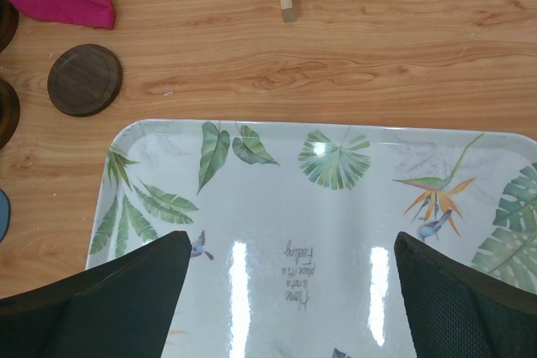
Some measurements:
Operator: Placing a thin print of this photo face down on a lightbox and looking down through the paper, which side would the brown coaster at <85, 77> appear on: left or right?
Robot: right
Operator: Is it true that the brown coaster at <85, 77> is anywhere but the right half of the image?
Robot: yes
